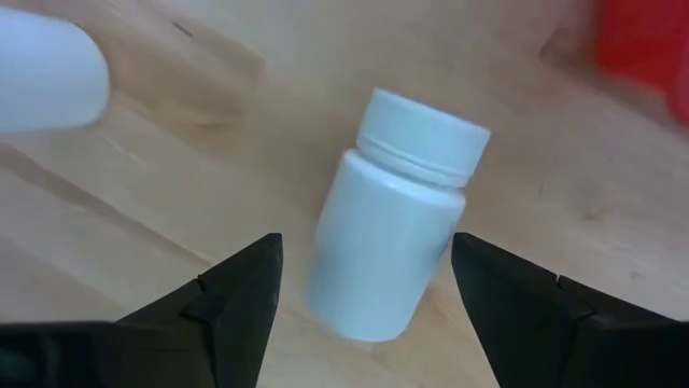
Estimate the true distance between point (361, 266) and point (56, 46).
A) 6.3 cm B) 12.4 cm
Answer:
B)
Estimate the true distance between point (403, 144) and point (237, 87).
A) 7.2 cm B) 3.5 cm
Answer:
A)
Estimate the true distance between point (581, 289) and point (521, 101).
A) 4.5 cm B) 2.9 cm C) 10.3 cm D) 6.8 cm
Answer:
D)
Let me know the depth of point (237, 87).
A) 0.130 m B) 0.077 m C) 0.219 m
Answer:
A)
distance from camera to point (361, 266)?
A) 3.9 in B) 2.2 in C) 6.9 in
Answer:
A)
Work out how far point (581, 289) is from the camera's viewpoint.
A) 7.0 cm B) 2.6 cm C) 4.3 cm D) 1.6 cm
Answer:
A)
